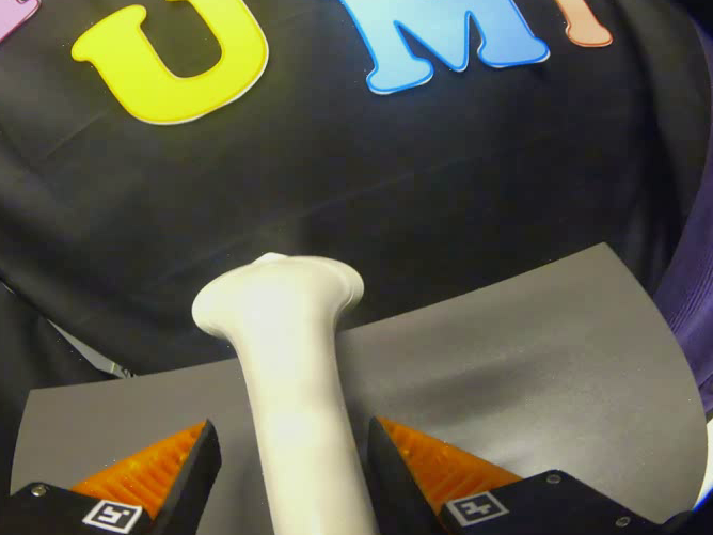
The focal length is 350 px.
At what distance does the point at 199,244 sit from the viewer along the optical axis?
593 mm

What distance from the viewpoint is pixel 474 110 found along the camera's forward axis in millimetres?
535

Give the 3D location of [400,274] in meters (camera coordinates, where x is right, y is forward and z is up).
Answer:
(0.094, 0.732, -0.017)

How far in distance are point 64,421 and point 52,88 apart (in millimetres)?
592

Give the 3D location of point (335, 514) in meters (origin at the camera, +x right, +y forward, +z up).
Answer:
(-0.002, 0.096, -0.101)

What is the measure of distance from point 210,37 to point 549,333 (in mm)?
606

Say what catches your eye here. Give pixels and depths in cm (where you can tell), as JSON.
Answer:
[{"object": "grey desk", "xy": [556, 355], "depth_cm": 15.6}, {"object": "white garment steamer", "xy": [294, 397]}]

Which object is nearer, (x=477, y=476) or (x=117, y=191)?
(x=477, y=476)

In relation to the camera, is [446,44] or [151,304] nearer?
[446,44]

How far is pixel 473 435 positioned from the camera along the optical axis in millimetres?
140

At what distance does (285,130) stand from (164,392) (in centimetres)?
48.5

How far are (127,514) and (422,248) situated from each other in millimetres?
684

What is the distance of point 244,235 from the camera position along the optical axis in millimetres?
612

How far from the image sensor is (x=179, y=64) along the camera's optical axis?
416 mm

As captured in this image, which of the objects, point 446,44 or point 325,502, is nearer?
point 325,502

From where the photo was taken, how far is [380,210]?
0.637 metres

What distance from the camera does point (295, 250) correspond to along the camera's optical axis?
0.653 m

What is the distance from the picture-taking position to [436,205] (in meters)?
0.643
